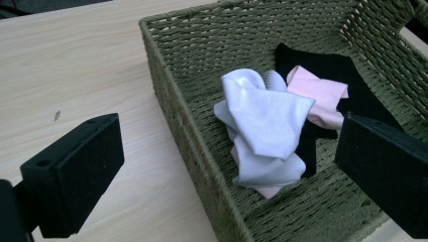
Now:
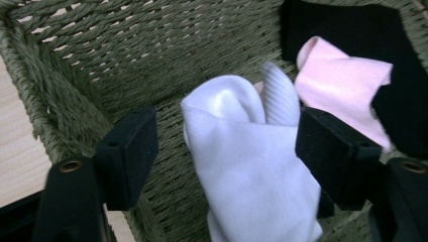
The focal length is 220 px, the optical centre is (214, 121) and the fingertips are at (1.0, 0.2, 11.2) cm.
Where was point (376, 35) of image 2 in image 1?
[337, 70]
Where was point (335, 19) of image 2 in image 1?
[310, 59]
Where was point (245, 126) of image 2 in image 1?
[256, 90]
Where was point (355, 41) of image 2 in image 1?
[323, 72]
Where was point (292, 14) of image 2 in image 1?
[282, 54]
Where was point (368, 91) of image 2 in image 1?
[334, 99]
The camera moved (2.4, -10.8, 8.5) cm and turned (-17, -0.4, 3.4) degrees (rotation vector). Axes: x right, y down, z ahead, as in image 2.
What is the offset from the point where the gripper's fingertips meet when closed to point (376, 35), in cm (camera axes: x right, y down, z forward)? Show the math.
In image 1: (337, 70)
Lens distortion: small
With the camera's turn undone = (337, 70) rotated by (17, 0.4, -3.4) degrees = (350, -15)
Parallax in y = -15 - 35 = -50 px
Pixels from centre = -15 - 121 = -136 px
Depth = (focal length × move down - pixels from centre × move ahead) / parallax = (220 × (-10.8) - (-136) × 8.5) / (-50) = (-2376 - (-1156)) / (-50) = -1220 / (-50) = 24.4 cm
Right of the camera ≈ 18.2 cm
Down from the camera ≈ -9.6 cm
Offset = (right, down, depth) - fingertips = (18.2, -9.6, 24.4) - (1.0, 0.2, 11.2) = (17.2, -9.8, 13.2) cm
Between the fingers? no
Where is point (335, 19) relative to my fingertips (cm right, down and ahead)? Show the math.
In image 1: (310, 59)
Lens distortion: small
With the camera's turn undone = (310, 59) rotated by (17, 0.4, -3.4) degrees = (320, -28)
Parallax in y = -28 - 19 = -47 px
Pixels from centre = -28 - 121 = -149 px
Depth = (focal length × move down - pixels from centre × move ahead) / parallax = (220 × (-10.8) - (-149) × 8.5) / (-47) = (-2376 - (-1266.5)) / (-47) = -1109.5 / (-47) = 23.6 cm
Right of the camera ≈ 13.2 cm
Down from the camera ≈ -11.0 cm
Offset = (right, down, depth) - fingertips = (13.2, -11.0, 23.6) - (1.0, 0.2, 11.2) = (12.2, -11.2, 12.4) cm
Between the fingers? no
